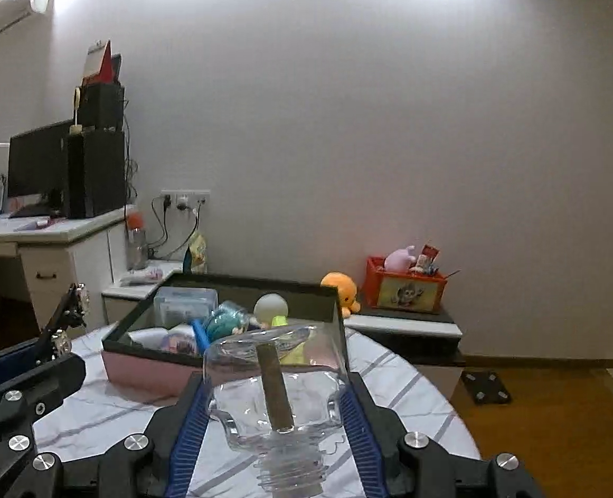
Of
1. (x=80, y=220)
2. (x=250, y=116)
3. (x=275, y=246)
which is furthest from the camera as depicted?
(x=275, y=246)

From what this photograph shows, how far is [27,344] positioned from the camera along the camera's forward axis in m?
0.102

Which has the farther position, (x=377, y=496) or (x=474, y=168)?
(x=474, y=168)

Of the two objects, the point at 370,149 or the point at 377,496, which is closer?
the point at 377,496

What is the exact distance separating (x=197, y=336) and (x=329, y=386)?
0.987 ft

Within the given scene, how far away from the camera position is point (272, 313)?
41.2 centimetres

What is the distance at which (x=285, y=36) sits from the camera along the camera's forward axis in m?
1.220

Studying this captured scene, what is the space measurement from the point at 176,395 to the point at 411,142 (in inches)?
53.45

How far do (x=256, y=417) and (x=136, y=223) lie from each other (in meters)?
1.432

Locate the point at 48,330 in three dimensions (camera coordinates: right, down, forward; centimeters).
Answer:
(-11.8, 3.3, 11.1)

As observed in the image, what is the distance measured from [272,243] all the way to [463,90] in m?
1.175

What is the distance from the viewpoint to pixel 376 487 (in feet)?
0.199

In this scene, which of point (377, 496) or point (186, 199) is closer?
point (377, 496)

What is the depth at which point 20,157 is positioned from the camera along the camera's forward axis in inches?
45.81

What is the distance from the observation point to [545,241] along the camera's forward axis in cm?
143.7

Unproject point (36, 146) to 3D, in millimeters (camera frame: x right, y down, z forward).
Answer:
(-1307, -586, 1157)

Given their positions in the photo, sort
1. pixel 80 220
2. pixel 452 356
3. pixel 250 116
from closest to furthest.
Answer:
1. pixel 80 220
2. pixel 452 356
3. pixel 250 116

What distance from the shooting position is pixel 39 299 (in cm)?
96.1

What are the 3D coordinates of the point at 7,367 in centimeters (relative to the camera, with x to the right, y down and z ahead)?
(-12.7, 4.5, 8.7)

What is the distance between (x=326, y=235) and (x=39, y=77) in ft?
6.187

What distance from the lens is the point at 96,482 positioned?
49 millimetres

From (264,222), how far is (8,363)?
53.56 inches

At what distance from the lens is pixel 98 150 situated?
1.087 meters
